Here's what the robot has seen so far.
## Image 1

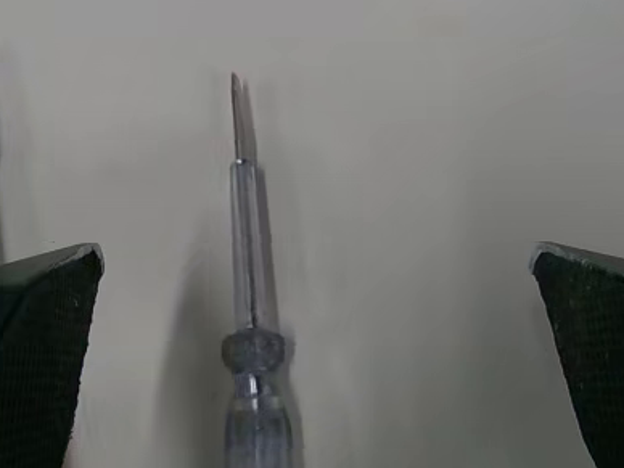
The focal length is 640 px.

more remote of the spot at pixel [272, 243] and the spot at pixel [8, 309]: The spot at pixel [272, 243]
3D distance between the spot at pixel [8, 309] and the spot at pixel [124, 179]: 7.6 centimeters
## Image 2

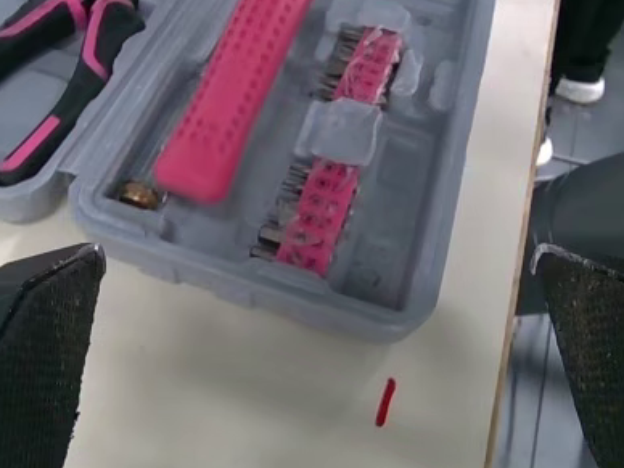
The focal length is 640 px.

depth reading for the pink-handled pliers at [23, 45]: 23.6 centimeters
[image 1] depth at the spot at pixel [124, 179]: 13.9 centimeters
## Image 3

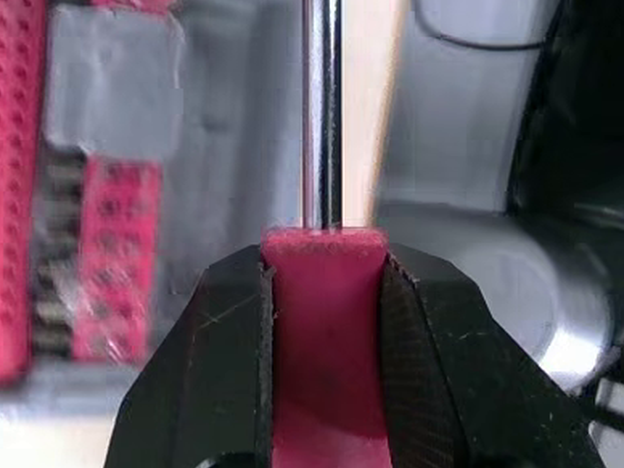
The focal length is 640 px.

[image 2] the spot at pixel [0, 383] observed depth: 6.4 centimeters
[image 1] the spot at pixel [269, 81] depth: 15.0 centimeters
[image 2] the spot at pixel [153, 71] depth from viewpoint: 23.0 centimeters
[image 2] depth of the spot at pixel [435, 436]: 19.2 centimeters
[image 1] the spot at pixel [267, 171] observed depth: 14.3 centimeters
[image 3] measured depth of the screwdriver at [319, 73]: 9.1 centimeters
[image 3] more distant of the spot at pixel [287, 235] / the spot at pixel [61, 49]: The spot at pixel [61, 49]
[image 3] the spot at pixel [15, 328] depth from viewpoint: 13.1 centimeters
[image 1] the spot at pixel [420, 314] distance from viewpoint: 13.7 centimeters
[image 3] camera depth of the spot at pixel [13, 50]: 12.0 centimeters
